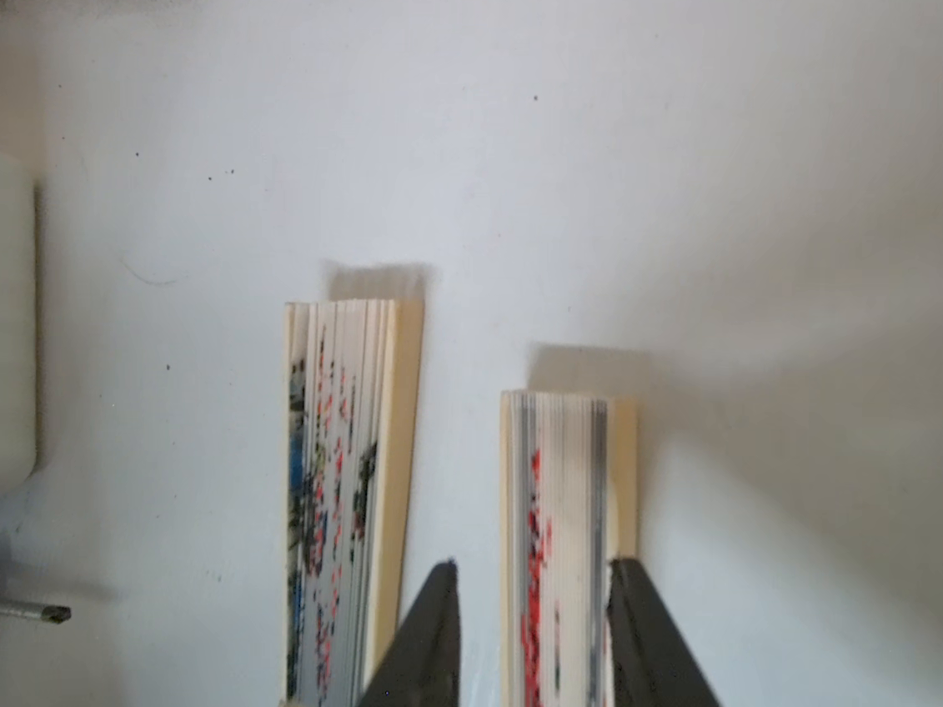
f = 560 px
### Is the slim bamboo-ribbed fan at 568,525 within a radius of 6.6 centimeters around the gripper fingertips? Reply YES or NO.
YES

